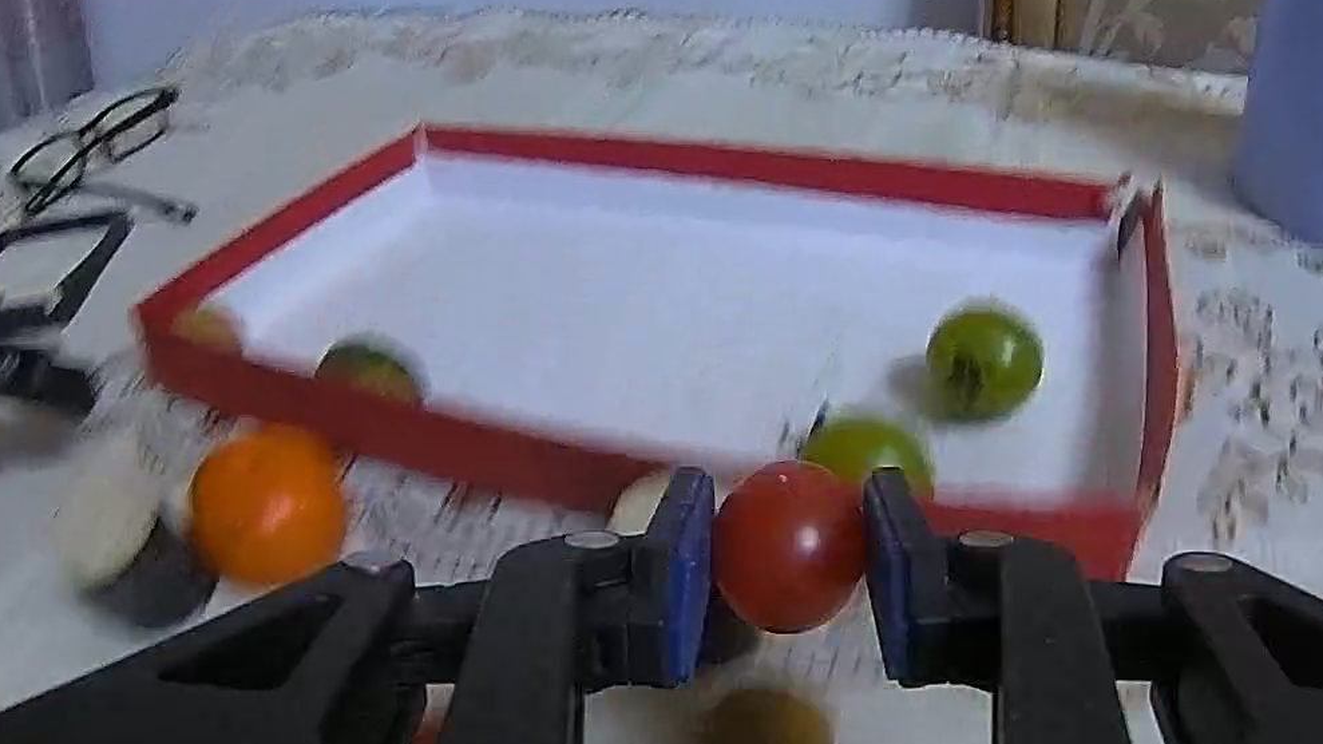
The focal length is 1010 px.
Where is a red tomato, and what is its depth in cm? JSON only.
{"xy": [785, 542], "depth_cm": 12.4}
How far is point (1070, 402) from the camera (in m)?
0.30
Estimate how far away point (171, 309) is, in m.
0.30
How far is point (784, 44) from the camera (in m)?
0.69
